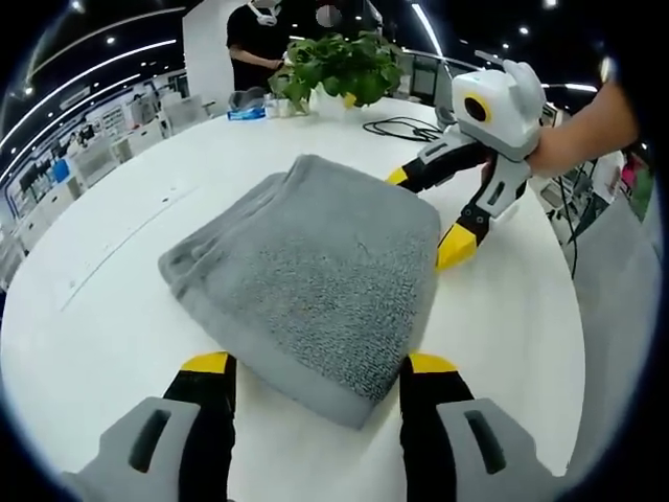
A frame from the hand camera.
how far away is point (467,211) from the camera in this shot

15.5 cm

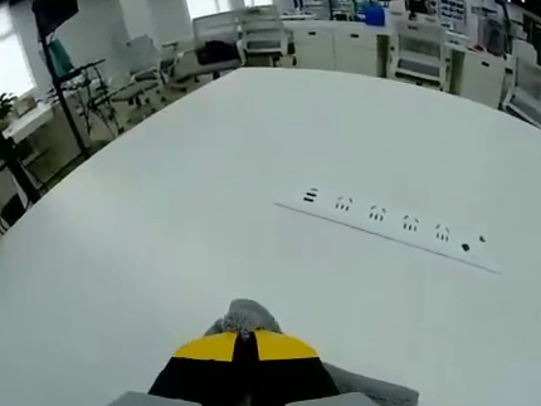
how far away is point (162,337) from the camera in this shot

20.7 cm

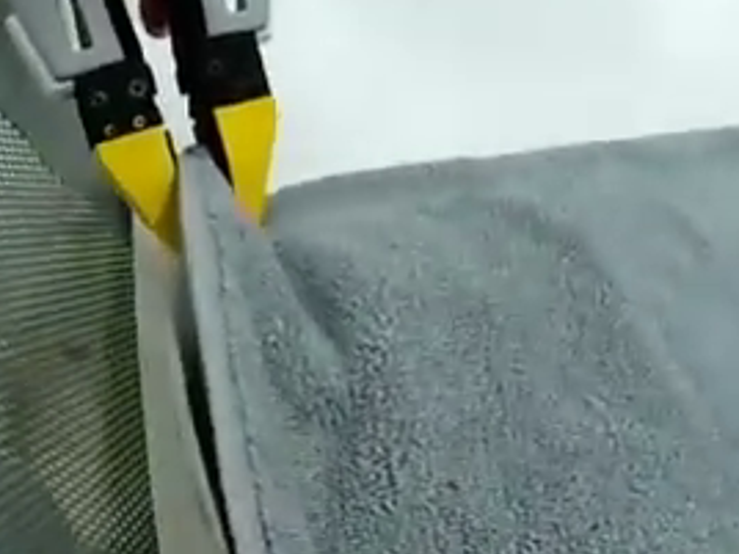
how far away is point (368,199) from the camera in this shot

22.8 cm

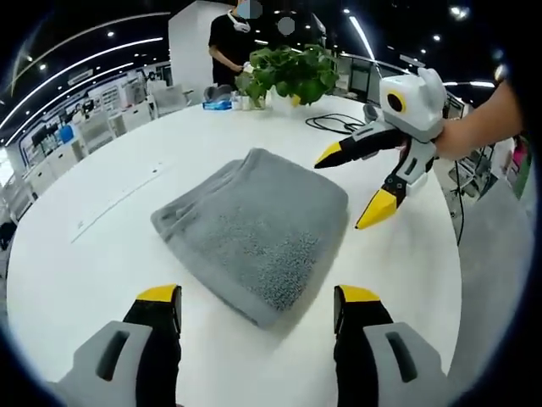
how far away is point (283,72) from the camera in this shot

47.8 cm

